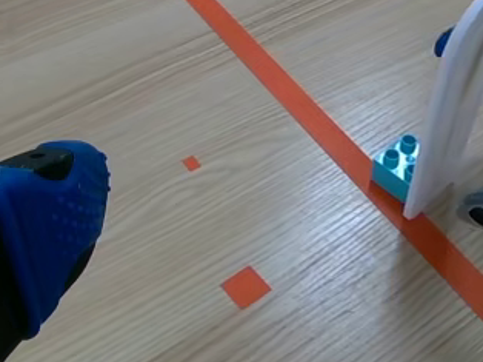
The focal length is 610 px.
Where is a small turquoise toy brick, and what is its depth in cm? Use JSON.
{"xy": [396, 162], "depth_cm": 35.5}
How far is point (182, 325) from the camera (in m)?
0.310
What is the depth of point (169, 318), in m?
0.313
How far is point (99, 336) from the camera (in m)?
0.305
